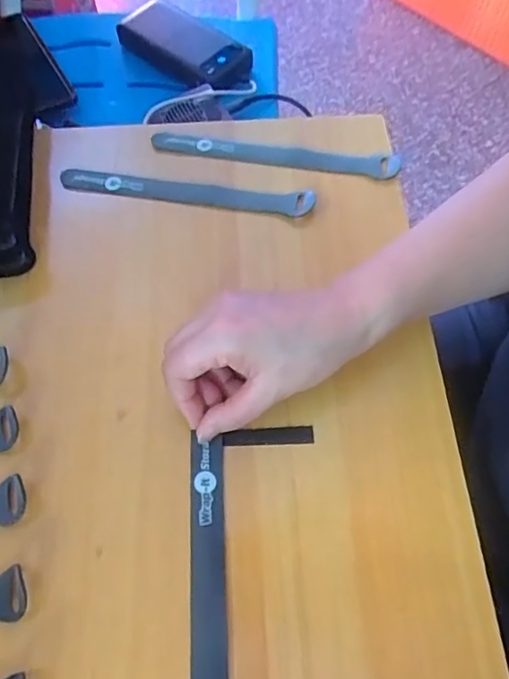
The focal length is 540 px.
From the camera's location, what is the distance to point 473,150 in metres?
1.23

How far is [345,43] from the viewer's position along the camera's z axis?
5.028ft

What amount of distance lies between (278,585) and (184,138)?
353 mm

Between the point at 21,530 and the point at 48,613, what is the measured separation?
48 mm

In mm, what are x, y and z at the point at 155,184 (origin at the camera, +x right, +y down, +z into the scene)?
(-79, -124, 429)

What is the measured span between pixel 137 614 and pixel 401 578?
145 millimetres

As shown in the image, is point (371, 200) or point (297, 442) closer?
point (297, 442)

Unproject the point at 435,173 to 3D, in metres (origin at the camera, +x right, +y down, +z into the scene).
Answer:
(0.392, -0.361, 1.163)

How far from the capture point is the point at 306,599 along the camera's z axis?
291 millimetres

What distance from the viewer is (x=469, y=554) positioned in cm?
29.8

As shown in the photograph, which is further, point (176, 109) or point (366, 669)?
point (176, 109)

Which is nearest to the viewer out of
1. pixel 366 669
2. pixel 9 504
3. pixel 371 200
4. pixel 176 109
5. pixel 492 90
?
pixel 366 669

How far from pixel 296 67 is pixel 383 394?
1.33 m

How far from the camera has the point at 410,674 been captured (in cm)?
27.5

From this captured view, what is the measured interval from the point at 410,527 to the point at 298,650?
9.0cm

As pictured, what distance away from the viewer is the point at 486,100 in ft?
4.50

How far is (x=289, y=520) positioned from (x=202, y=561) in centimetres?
5.4

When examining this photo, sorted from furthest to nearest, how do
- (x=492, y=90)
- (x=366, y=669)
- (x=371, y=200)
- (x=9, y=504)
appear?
(x=492, y=90) > (x=371, y=200) > (x=9, y=504) > (x=366, y=669)

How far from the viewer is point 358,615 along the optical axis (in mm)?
287

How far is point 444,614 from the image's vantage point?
0.937ft

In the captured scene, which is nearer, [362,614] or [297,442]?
[362,614]

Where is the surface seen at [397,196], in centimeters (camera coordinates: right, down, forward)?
(11.4, -11.4, 42.7)

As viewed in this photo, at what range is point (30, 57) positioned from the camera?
89.9 centimetres
